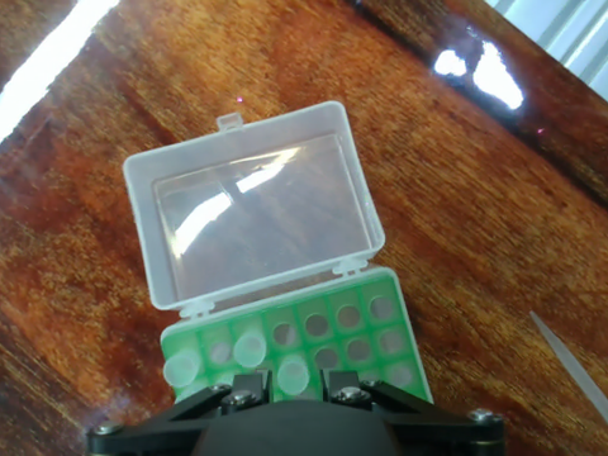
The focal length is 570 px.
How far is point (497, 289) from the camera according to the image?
0.422 m

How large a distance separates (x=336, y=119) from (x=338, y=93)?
98 millimetres

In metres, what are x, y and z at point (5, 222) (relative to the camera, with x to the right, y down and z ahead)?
(-0.219, -0.004, 0.423)

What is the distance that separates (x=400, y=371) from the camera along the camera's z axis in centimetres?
28.8

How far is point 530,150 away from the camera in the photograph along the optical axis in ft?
1.375

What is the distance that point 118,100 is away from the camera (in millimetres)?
420

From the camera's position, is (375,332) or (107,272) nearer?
(375,332)

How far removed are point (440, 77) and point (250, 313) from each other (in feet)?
0.781

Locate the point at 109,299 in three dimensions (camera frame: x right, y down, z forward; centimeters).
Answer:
(-14.3, 5.3, 42.4)

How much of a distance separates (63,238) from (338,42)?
248 millimetres

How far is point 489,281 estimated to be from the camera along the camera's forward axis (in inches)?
16.61

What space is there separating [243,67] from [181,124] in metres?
0.062

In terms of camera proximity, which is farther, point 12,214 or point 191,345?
point 12,214

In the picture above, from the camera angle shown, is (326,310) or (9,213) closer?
(326,310)

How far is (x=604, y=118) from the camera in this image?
1.374ft

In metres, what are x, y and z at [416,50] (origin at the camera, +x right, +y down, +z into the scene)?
(0.082, -0.130, 0.418)

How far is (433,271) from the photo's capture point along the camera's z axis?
422 mm

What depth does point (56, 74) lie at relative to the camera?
420 millimetres

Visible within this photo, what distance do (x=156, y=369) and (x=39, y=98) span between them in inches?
8.51

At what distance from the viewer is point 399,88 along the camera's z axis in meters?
0.419

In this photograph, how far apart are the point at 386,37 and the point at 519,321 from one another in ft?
0.754
